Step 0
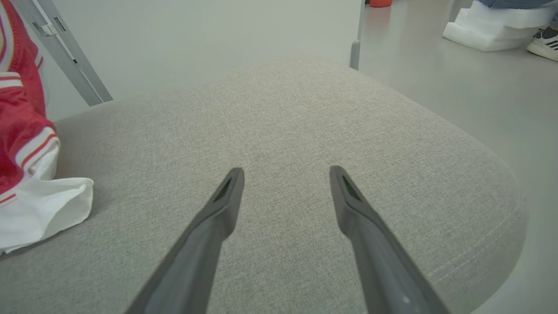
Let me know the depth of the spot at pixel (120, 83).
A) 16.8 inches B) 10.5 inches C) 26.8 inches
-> C
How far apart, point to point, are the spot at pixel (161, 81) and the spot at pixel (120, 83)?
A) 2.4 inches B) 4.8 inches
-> B
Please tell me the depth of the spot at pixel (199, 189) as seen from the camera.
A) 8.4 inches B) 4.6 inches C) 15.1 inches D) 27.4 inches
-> A
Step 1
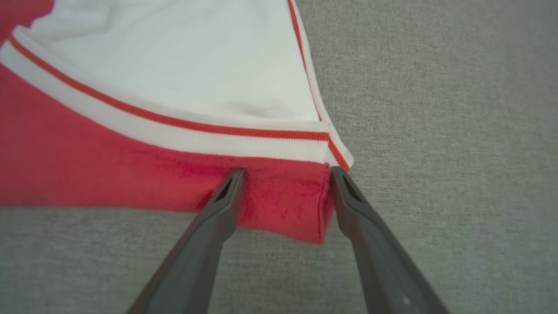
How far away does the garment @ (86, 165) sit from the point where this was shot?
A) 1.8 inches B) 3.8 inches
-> B
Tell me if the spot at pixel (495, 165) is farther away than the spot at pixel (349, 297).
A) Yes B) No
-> A
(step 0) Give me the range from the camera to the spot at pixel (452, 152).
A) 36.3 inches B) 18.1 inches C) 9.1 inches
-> C
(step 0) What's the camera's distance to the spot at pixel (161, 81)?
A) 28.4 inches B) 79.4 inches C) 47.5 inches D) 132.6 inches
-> A
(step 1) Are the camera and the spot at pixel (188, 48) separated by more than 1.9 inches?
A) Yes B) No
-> A
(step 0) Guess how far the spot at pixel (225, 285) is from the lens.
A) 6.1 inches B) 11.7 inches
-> A
